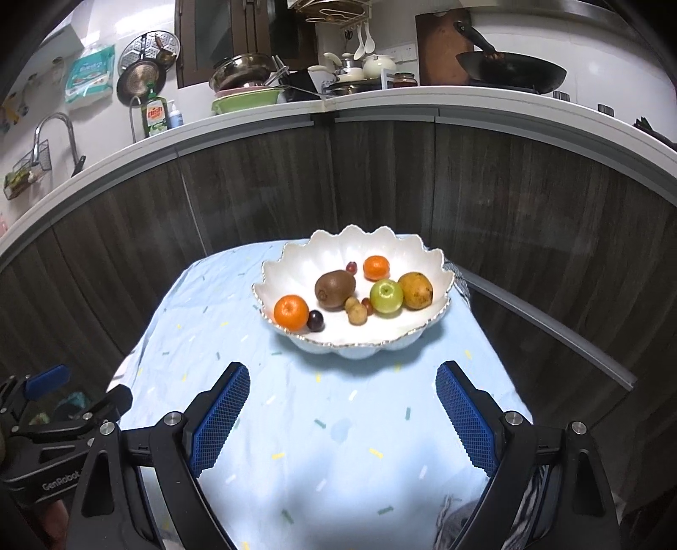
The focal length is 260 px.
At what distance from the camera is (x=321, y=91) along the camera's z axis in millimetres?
1027

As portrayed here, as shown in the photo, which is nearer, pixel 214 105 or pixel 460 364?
pixel 460 364

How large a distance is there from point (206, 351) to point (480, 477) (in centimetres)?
38.9

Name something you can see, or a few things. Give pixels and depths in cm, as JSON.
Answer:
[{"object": "green apple", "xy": [386, 296], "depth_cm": 35.2}, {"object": "yellow-brown pear", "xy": [416, 291], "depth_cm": 35.3}, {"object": "metal rail", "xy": [556, 331], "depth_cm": 38.7}, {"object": "kiwi", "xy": [334, 289], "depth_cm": 36.9}, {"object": "white scalloped bowl", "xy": [432, 262], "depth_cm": 39.3}, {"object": "white counter", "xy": [381, 97], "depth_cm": 46.6}]

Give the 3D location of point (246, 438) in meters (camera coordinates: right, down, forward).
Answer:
(-0.106, 0.162, 0.242)

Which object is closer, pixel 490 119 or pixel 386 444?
pixel 386 444

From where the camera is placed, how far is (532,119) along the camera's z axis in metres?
0.27

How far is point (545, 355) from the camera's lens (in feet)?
1.39

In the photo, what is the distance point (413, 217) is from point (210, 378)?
54.7 centimetres

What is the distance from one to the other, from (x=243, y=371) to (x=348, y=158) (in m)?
0.72

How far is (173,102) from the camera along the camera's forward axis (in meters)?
0.69

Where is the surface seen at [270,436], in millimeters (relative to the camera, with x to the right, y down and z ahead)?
(-78, 157, 245)

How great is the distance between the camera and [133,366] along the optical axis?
0.32 m

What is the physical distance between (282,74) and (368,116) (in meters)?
0.65

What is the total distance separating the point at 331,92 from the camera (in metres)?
1.02

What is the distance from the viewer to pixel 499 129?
326 millimetres

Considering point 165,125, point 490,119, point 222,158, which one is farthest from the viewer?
point 165,125

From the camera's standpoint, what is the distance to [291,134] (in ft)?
2.10
